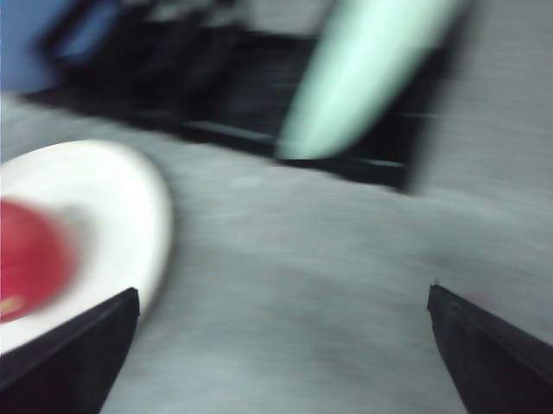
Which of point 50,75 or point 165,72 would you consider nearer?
point 165,72

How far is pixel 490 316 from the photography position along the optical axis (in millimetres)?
97

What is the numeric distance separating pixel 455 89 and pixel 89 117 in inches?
12.44

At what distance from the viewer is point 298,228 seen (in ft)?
0.869

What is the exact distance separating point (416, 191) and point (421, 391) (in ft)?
0.395

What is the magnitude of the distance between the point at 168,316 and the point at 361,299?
0.124 meters

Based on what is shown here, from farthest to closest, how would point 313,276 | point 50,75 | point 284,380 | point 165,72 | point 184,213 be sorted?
point 50,75, point 184,213, point 165,72, point 313,276, point 284,380

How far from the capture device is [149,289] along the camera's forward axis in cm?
26.3

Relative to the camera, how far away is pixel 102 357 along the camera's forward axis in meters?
0.091

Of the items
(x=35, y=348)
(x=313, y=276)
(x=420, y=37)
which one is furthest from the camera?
(x=313, y=276)

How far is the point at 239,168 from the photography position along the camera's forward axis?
0.300m

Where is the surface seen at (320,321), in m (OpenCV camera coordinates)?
(0.022, 0.069, 0.233)

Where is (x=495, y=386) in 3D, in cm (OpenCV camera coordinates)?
(4.4, 3.8, 8.2)

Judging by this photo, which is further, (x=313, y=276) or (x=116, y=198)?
(x=116, y=198)

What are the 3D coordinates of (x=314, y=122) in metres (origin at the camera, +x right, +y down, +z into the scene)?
(0.014, -0.038, 0.177)

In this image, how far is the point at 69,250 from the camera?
0.950 ft

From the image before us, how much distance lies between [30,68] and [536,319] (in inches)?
15.70

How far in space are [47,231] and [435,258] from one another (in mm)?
254

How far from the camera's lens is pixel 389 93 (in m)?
0.205

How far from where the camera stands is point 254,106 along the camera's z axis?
32.2cm

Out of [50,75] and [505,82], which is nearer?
[505,82]

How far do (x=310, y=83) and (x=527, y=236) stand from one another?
16.3 centimetres

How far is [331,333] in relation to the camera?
0.228 m
